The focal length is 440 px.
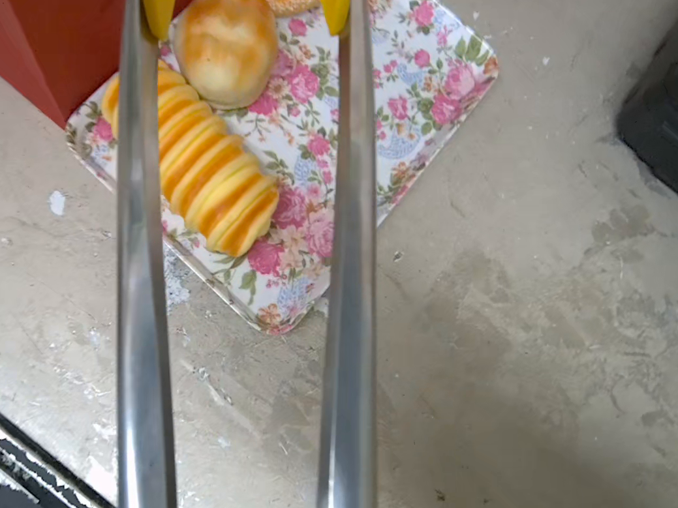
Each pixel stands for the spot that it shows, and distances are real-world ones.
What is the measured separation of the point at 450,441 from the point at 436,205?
16.7 cm

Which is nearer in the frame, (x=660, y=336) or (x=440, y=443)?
(x=440, y=443)

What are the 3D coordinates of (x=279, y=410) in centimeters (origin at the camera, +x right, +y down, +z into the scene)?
(-4.2, 10.1, 29.6)

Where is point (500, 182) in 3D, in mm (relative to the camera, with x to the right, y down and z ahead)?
(124, -51, 400)

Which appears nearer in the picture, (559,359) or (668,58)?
(559,359)

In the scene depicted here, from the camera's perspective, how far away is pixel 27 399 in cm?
24.6

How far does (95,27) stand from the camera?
0.882 ft

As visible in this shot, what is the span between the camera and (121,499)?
0.223ft

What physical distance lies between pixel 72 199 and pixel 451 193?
0.292 metres

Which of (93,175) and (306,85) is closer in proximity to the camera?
(93,175)

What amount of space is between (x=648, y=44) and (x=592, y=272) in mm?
223

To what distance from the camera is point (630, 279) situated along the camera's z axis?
16.16 inches

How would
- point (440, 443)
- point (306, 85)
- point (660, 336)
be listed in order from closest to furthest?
1. point (440, 443)
2. point (306, 85)
3. point (660, 336)

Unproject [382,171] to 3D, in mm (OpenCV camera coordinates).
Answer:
(29, -59, 367)

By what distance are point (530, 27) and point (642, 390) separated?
299 millimetres

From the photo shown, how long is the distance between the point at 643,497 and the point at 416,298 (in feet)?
0.691

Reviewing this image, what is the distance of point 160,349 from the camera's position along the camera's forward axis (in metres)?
0.076

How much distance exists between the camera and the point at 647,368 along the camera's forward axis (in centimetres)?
39.2

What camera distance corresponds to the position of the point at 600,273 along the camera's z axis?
0.404m

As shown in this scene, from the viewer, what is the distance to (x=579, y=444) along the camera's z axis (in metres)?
0.357

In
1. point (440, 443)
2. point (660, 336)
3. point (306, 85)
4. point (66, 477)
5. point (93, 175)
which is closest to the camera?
point (66, 477)

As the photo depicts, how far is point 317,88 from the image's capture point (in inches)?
14.52

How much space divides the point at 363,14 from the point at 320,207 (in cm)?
24.0
